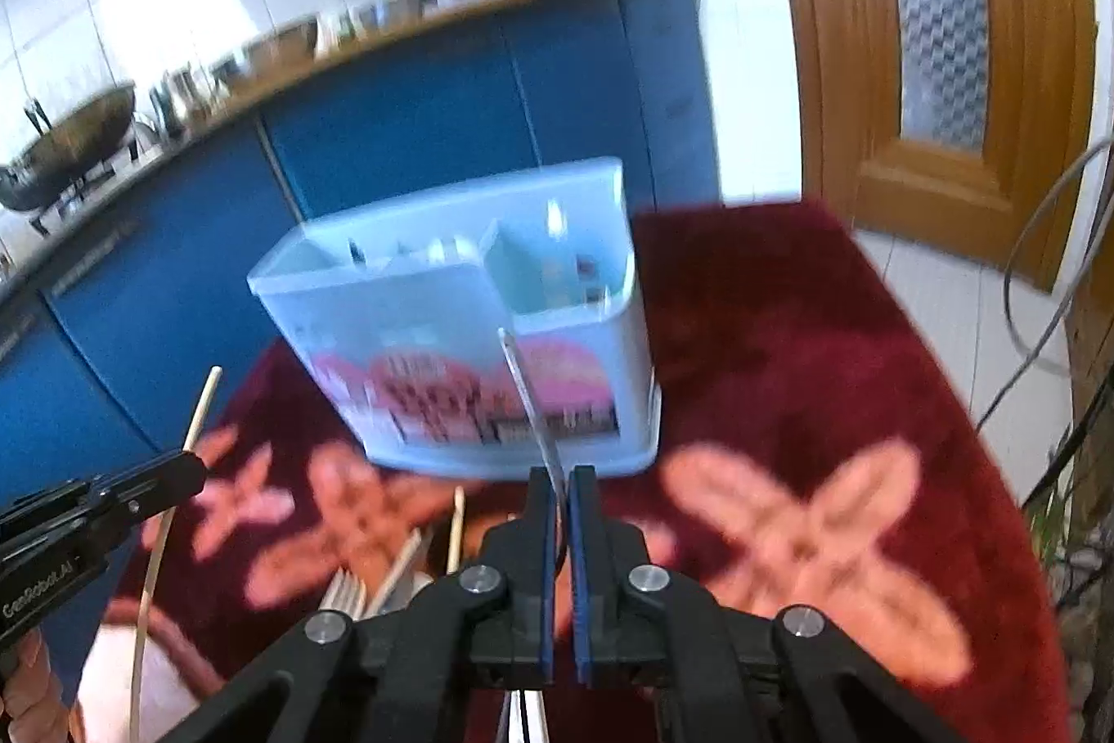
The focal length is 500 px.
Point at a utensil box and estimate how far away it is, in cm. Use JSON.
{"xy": [466, 343], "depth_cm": 21.4}
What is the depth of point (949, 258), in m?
1.147
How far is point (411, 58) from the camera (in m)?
0.681
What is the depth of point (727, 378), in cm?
29.3
